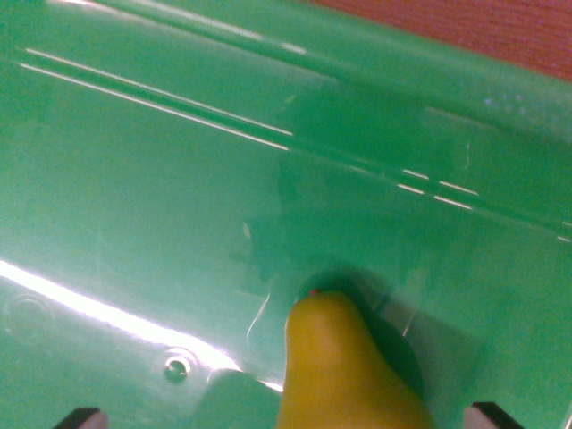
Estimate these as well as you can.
Operator: What distance separates the spot at pixel x=339, y=261 from the camera? (Unit: cm)
Robot: 24.3
Operator: Find the distance between the yellow pear-shaped fruit seen at x=344, y=371 and the spot at pixel x=459, y=259. (Unit: cm)
Answer 'can't see it' if you can't see it.
Robot: 7.3
Operator: Give the pixel coordinates of the green tray. Answer 'can't see it' if you can't see it.
Robot: x=152, y=223
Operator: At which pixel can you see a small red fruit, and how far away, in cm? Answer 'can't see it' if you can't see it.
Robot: can't see it
Operator: depth of the spot at pixel x=366, y=346
(Unit: cm)
Robot: 21.8
